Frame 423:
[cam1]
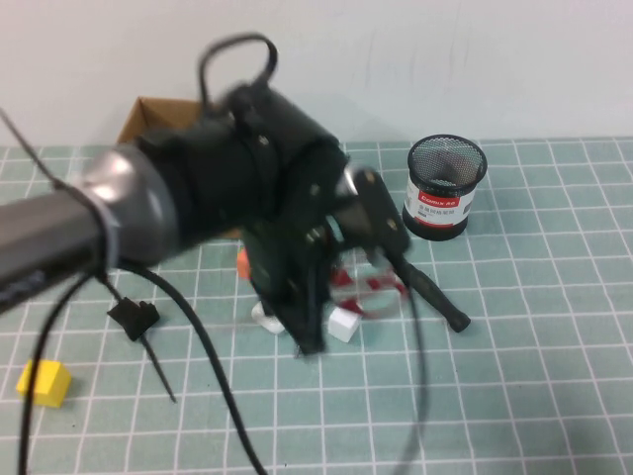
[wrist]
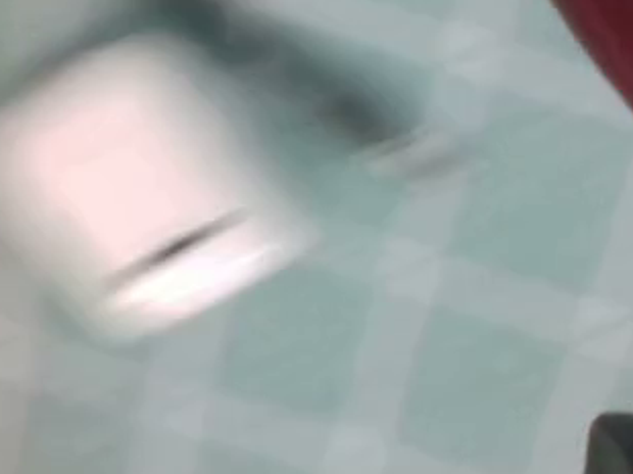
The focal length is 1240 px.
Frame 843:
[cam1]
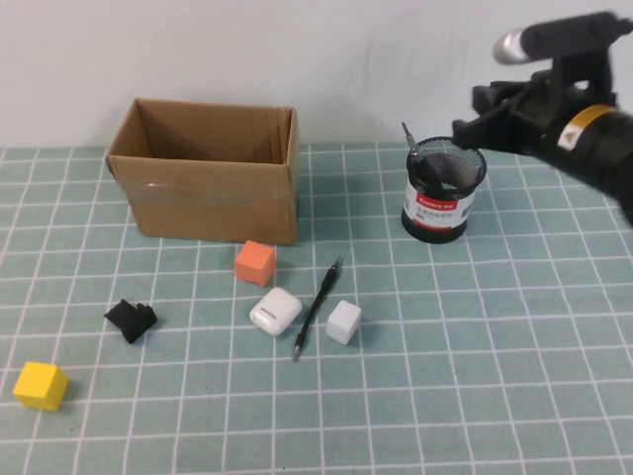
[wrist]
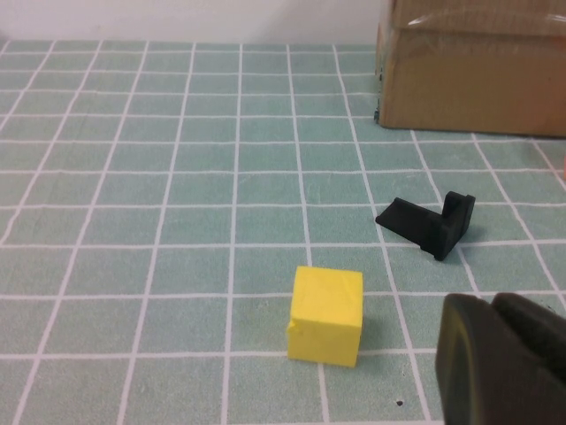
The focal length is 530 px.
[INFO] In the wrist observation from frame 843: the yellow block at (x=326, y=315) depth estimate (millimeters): 255
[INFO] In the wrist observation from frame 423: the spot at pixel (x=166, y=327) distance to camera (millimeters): 272
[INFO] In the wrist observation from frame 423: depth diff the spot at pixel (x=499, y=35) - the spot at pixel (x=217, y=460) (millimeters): -39
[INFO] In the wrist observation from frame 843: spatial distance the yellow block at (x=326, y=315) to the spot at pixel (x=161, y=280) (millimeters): 112
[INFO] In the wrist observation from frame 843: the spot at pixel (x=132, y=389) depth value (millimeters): 265
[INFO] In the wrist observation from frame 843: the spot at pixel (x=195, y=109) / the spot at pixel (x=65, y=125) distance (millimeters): 107
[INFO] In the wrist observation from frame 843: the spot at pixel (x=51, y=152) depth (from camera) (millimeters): 417
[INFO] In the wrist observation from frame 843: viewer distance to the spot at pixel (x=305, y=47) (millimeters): 564
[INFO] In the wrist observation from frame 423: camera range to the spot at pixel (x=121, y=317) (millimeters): 260
